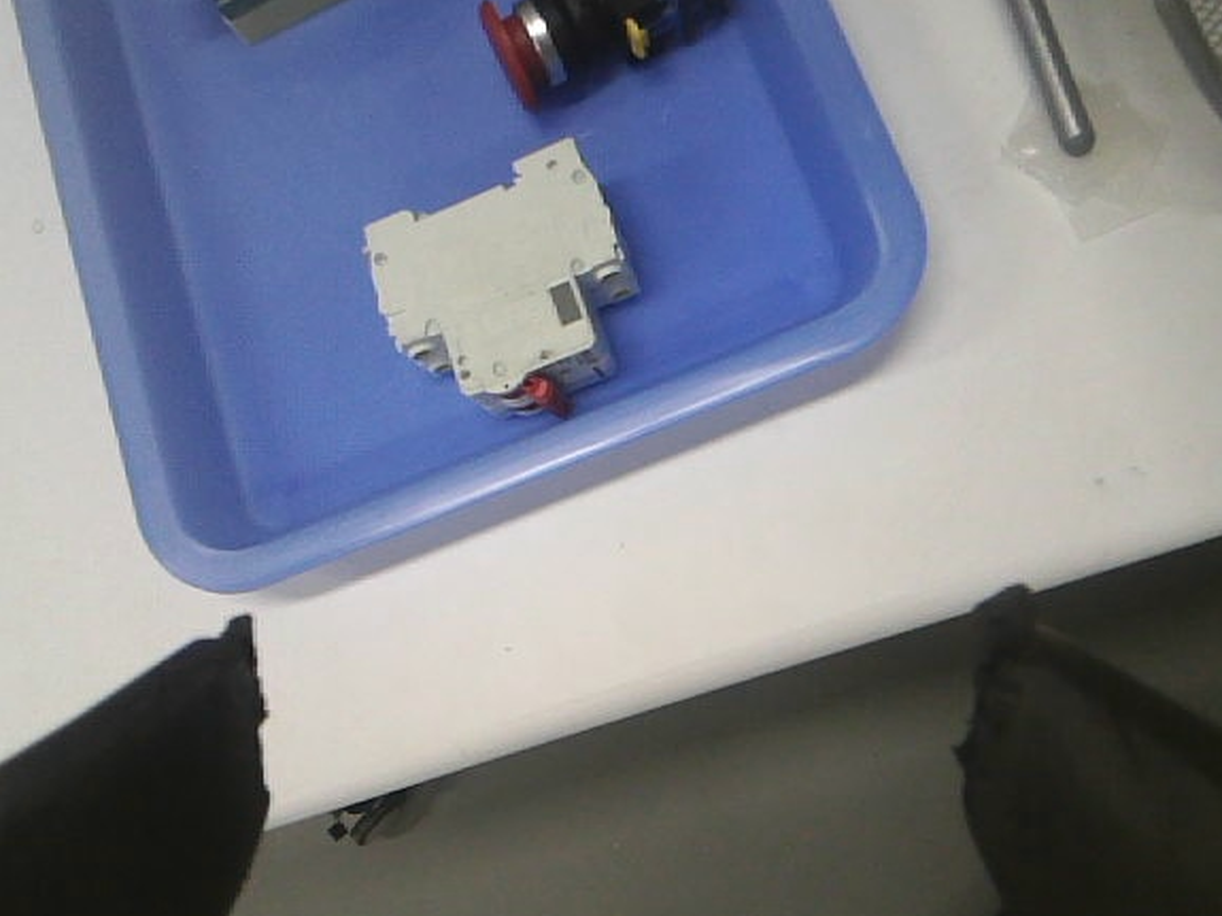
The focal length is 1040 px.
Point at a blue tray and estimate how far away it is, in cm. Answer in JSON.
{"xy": [224, 166], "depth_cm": 38.6}
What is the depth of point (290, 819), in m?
0.344
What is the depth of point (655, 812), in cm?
108.8
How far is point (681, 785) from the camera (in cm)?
108.5
